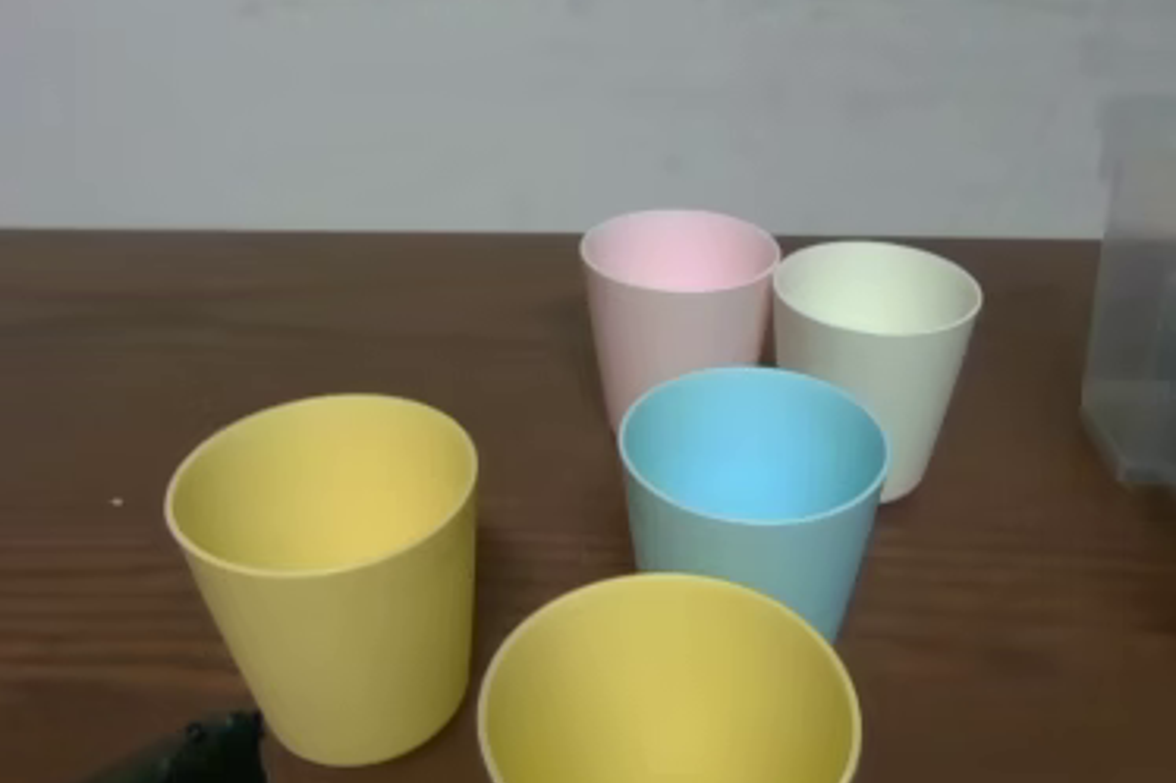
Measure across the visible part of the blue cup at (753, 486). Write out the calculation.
True size: about 7.4 cm
Edge pixels: (621, 443), (872, 526)
Size in the image = sqrt((872 - 621)^2 + (526 - 443)^2) = 264 px
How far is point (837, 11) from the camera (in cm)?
53.9
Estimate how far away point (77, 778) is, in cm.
28.1
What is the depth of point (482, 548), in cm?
36.9
